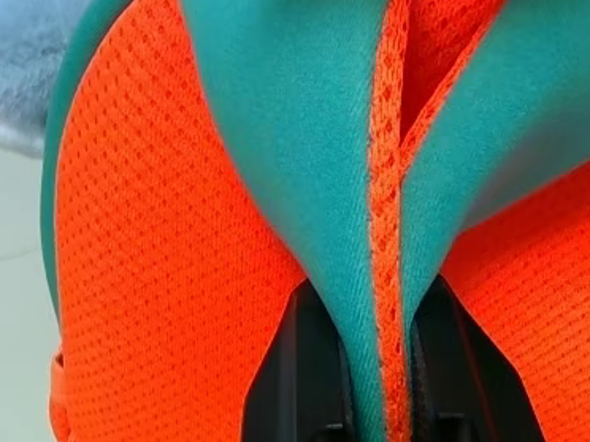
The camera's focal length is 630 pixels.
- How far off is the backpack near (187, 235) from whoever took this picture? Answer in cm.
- Roughly 13.6 centimeters.
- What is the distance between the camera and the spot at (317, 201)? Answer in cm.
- Looks like 10.1 centimeters.
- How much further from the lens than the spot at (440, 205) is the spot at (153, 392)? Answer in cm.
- Depth difference is 5.6 centimeters.
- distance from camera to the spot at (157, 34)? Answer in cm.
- About 12.7 centimeters.
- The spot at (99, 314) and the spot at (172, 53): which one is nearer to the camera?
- That would be the spot at (172, 53).
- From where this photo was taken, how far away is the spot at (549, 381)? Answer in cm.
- Roughly 13.6 centimeters.
